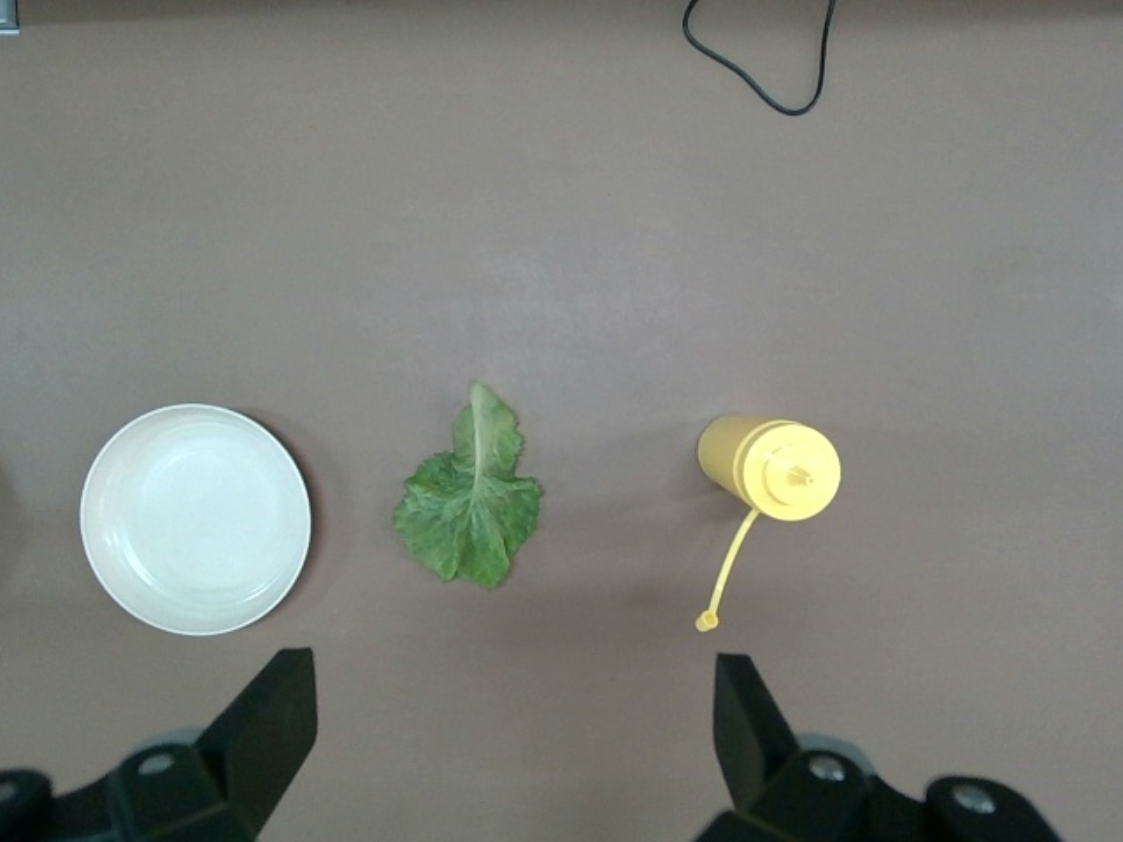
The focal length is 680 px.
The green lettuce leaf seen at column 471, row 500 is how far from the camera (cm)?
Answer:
Depth: 58.2 cm.
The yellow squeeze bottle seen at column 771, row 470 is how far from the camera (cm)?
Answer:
Depth: 41.9 cm.
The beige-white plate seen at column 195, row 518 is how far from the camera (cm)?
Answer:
Depth: 59.0 cm.
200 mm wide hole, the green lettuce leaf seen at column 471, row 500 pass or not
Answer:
yep
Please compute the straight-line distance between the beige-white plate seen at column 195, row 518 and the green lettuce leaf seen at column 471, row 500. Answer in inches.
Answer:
About 9.6 in apart.
